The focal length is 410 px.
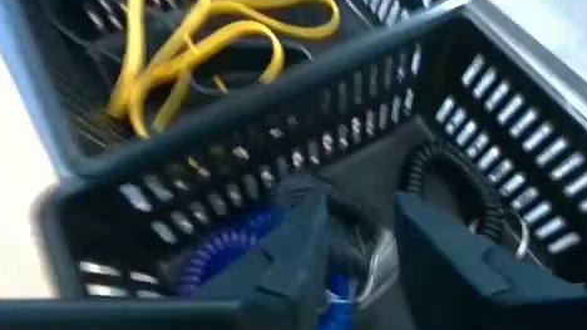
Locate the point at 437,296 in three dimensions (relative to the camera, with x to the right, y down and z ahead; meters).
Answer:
(0.027, 0.025, 0.076)

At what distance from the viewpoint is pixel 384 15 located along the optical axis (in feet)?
0.667

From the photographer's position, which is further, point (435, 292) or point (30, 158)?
point (30, 158)

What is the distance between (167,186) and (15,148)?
0.250 meters

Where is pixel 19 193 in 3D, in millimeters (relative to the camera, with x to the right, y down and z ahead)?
(-199, 21, 316)

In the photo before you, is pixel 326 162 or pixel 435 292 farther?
pixel 326 162

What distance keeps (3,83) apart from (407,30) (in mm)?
356

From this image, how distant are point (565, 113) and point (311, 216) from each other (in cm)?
10.5

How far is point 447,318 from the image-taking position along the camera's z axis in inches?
2.82

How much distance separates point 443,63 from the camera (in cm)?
16.2

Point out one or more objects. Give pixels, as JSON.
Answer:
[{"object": "blue coil", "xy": [225, 255]}, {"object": "black coil", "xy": [463, 195]}]

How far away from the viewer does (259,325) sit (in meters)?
0.043

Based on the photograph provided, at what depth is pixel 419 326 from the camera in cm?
8.7

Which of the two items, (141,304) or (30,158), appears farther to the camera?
(30,158)

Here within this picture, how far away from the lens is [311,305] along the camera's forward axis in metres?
0.081

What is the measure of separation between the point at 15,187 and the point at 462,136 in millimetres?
314

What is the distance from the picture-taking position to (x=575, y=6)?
149.1 cm

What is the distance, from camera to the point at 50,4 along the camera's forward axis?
0.174 meters
